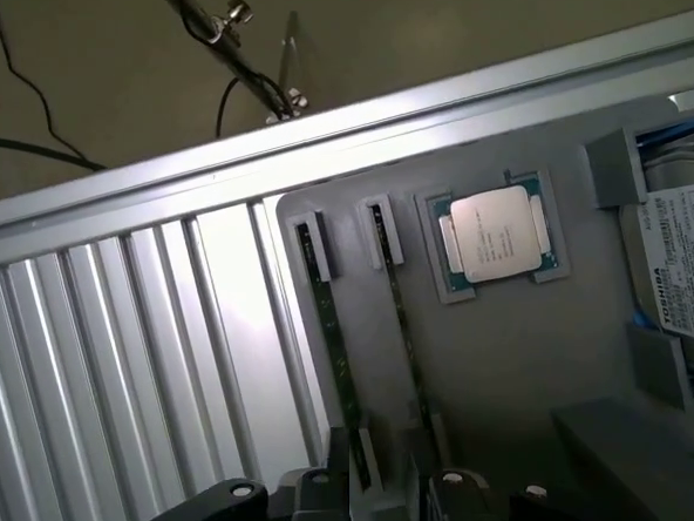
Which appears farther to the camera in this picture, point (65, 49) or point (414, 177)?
point (65, 49)

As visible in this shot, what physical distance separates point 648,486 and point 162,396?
0.784 ft

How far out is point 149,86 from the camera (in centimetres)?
111.3

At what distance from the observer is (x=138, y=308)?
0.265 meters

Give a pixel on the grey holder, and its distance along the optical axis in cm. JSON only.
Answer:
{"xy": [658, 367], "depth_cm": 21.1}

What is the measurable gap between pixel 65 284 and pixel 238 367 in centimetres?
11.5

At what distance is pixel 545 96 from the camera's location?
241 mm

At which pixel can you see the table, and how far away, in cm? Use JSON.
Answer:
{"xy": [106, 369], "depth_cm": 26.7}

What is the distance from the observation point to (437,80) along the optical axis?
24.5cm

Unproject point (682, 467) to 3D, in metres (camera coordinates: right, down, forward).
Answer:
(0.123, 0.076, 0.167)

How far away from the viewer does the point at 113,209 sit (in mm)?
266

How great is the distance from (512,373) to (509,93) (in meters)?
0.147

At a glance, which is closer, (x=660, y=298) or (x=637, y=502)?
(x=637, y=502)

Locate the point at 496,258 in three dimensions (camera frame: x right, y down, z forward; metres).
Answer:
(0.072, -0.001, 0.225)

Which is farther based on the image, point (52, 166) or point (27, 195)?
point (52, 166)

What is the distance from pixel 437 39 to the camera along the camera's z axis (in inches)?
41.31

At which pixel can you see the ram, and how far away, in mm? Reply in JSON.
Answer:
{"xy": [401, 324], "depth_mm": 241}

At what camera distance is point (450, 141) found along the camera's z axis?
0.801 feet

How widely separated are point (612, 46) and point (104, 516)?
0.387 m

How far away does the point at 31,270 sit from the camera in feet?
0.879
